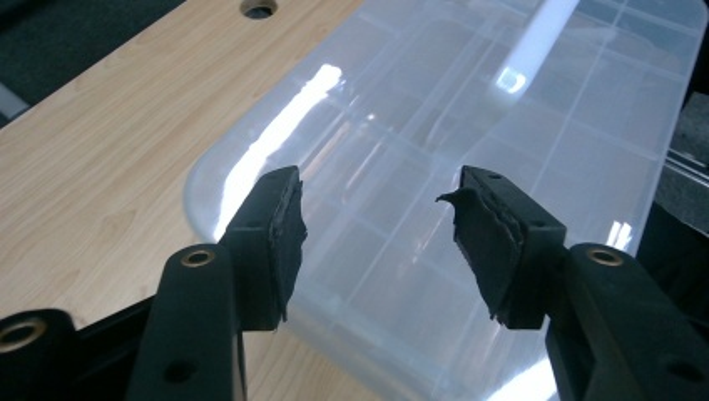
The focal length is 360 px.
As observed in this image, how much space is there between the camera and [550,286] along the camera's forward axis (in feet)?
0.267

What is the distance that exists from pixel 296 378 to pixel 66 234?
0.247m

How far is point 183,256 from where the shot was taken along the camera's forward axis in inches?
2.94

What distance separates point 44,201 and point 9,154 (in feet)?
0.239

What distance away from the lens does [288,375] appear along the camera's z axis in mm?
287

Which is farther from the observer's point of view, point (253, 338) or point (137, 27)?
point (137, 27)

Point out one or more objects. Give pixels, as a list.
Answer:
- lid [469, 109]

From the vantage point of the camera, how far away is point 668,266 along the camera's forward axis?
0.395m

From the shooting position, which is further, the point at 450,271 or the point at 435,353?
the point at 450,271

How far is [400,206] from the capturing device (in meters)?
0.347

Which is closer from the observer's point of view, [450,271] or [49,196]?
[450,271]

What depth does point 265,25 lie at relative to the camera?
46.5 cm

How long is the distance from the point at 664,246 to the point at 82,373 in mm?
543

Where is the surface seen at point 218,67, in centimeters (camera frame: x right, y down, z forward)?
(-16.2, -15.8, 42.8)

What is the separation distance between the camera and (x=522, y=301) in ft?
0.277

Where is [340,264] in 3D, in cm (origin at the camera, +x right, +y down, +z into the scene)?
(-1.3, 5.7, 32.0)

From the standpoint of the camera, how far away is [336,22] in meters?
0.473

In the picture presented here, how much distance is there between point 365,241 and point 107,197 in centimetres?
25.0
